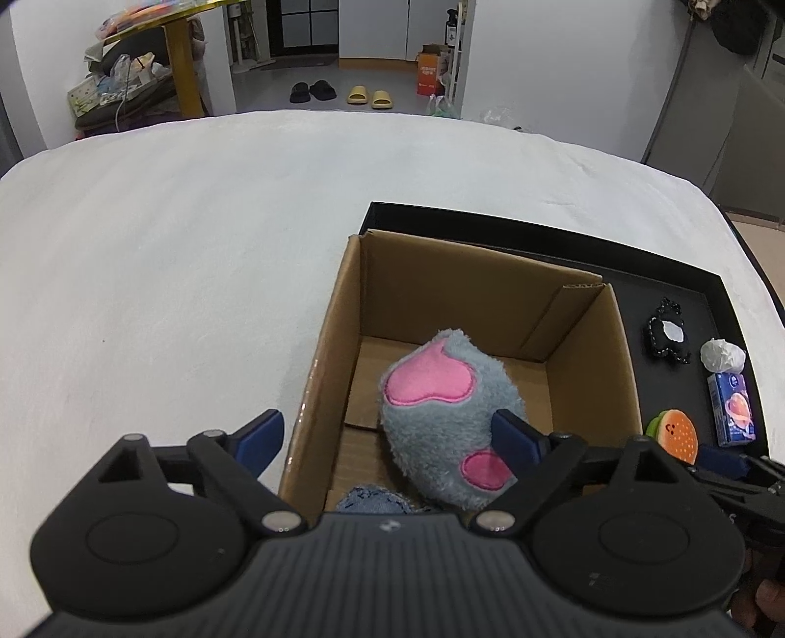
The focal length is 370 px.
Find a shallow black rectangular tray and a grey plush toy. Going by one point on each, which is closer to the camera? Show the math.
Shallow black rectangular tray: at (641, 278), depth ≈ 32.6 cm
Grey plush toy: at (442, 393), depth ≈ 15.9 cm
Compare the depths: 15.9 < 32.6
Closer to the camera: grey plush toy
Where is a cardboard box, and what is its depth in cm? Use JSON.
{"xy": [549, 320], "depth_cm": 22.0}
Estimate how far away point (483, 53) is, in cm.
109.5
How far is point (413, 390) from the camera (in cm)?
16.5
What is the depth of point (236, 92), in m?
1.890
